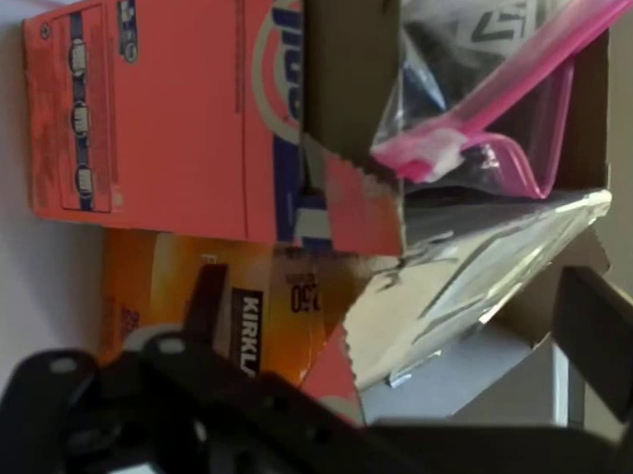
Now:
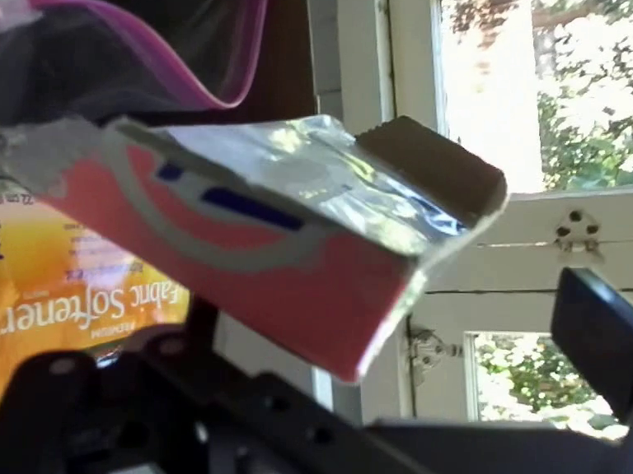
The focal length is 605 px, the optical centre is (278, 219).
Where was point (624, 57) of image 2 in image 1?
out of view
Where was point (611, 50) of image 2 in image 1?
out of view
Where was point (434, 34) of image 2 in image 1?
out of view
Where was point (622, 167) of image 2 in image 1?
out of view
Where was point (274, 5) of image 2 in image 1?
[572, 76]
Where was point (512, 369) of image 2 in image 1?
out of view
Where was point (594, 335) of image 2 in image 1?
on the gripper
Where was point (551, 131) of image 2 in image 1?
out of view
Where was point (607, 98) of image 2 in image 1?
out of view
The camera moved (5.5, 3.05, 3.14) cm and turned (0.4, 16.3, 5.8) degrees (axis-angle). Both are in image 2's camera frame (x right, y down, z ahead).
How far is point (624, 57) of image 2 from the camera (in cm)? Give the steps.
Match in image 1: out of view, so can't triangulate
Depth ≈ 65.4 cm
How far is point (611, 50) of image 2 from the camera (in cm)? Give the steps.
Match in image 1: out of view, so can't triangulate
Depth ≈ 65.7 cm
